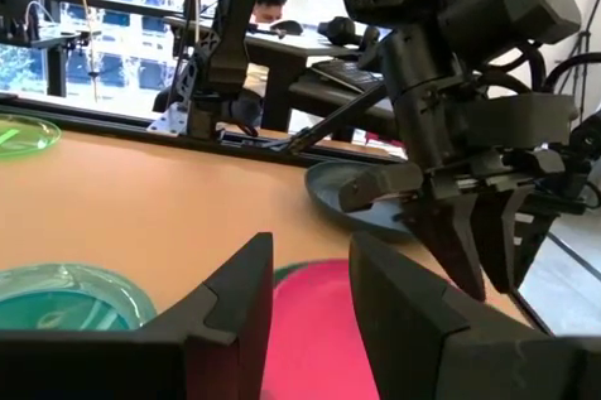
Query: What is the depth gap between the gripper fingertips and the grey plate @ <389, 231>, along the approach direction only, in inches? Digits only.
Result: 12.0
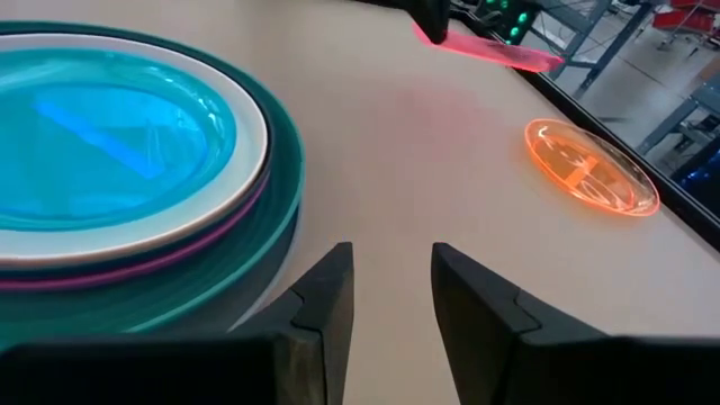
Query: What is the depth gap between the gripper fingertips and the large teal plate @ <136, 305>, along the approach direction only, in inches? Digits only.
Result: 1.6
